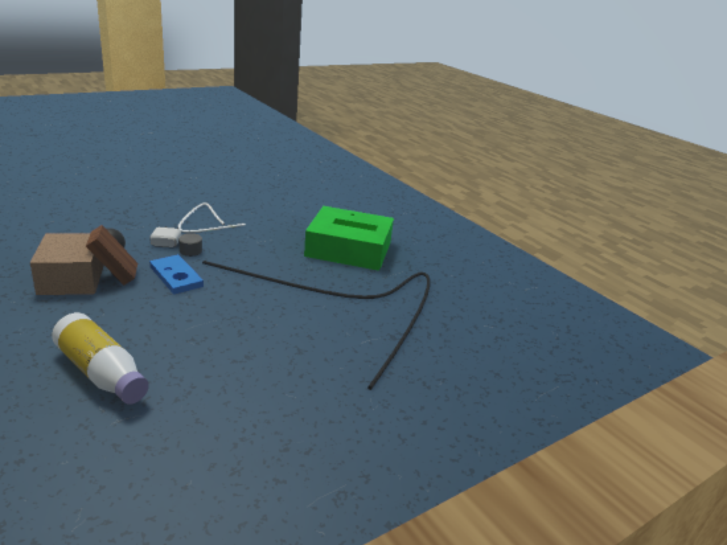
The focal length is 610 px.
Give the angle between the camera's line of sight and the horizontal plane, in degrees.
29
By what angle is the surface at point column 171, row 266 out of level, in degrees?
1
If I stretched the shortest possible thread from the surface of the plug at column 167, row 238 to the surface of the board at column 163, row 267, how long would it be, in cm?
3.8
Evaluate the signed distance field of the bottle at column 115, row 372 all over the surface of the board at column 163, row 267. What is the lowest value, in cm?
12.9
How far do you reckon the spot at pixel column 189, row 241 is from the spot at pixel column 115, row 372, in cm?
32.4
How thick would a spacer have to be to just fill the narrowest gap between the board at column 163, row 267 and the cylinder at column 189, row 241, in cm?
1.7
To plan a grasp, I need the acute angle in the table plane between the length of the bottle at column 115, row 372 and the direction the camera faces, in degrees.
51
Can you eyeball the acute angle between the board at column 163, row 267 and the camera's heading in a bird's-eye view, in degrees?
41
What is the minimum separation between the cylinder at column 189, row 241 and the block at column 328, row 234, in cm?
15.4
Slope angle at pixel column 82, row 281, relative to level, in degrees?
90
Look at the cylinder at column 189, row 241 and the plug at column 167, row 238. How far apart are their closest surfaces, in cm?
0.6
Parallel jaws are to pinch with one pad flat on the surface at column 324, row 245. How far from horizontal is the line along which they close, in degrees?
0
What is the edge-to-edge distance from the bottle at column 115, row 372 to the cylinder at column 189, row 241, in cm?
22.6
